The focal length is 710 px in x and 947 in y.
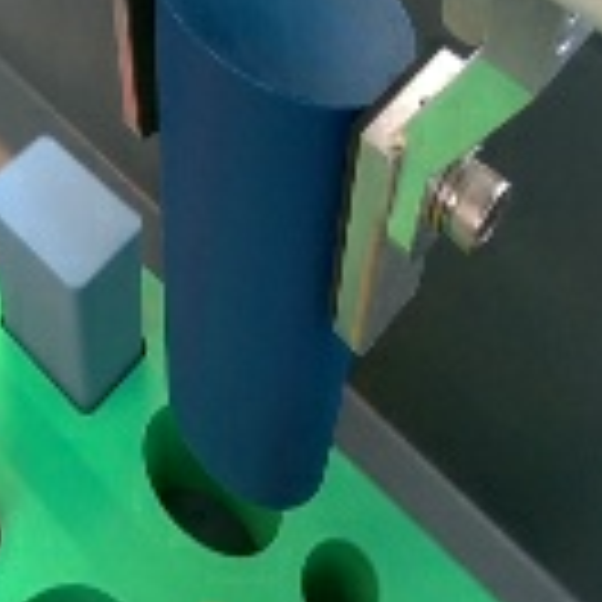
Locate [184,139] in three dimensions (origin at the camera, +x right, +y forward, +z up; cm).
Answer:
(-2.2, 13.3, 2.3)

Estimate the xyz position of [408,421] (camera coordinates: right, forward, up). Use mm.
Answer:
(48, 326, -41)

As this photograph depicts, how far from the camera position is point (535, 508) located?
0.304m

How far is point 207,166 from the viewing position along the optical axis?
13.1 centimetres

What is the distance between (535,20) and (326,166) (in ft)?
0.131

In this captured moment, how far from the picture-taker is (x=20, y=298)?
0.245 metres

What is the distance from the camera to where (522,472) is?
0.303 m

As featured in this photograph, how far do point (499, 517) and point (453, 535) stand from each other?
0.021 m

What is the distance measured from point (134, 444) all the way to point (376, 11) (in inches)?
6.06

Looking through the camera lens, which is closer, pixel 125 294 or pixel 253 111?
pixel 253 111

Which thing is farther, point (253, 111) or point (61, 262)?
point (61, 262)

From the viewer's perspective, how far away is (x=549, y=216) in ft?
0.888

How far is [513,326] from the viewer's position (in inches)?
11.41

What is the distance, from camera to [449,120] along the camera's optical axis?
0.112 metres

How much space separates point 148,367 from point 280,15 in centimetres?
15.7

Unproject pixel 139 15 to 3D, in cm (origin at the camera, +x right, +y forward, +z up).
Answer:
(-3.4, 14.7, 4.5)

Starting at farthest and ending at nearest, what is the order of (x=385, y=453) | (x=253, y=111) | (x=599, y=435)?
(x=385, y=453)
(x=599, y=435)
(x=253, y=111)

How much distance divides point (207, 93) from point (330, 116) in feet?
0.071

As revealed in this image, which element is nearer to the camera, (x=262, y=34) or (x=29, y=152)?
(x=262, y=34)

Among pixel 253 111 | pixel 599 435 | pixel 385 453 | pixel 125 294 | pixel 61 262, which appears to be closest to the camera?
pixel 253 111

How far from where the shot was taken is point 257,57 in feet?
0.402

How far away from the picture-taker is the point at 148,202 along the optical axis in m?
0.380

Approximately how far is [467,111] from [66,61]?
327 mm
